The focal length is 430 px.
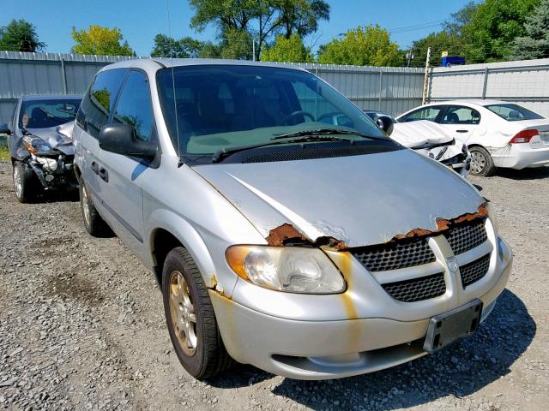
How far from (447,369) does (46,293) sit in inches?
122

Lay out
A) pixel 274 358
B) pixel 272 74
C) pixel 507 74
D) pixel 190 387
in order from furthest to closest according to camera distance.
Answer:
pixel 507 74
pixel 272 74
pixel 190 387
pixel 274 358

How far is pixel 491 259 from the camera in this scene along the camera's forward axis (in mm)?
2352

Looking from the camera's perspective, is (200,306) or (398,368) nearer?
(200,306)

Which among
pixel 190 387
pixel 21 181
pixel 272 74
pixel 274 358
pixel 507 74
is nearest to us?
pixel 274 358

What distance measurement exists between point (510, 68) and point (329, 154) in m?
16.5

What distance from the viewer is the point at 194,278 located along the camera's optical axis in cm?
220

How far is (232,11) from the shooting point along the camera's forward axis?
41.8 metres

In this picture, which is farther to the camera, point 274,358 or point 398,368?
point 398,368

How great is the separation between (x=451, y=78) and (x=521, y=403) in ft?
59.9

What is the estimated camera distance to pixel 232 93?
3.07 m

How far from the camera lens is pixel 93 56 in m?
13.5

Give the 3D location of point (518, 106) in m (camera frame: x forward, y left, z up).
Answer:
(8.82, -4.98, 2.02)

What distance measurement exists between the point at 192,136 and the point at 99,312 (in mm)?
1601

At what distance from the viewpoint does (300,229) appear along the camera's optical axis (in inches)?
76.7

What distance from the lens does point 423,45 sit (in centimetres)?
6775

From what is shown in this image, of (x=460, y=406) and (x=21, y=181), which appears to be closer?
(x=460, y=406)

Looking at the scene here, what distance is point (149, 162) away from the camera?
269 cm

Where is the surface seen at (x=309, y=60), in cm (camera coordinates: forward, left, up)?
(3753, -302, 1262)

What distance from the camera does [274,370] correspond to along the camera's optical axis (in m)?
1.96

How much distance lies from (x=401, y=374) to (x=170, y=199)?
1664 millimetres

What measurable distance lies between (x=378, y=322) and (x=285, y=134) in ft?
4.75

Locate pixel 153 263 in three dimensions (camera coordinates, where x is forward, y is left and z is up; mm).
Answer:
(2795, 779, -374)
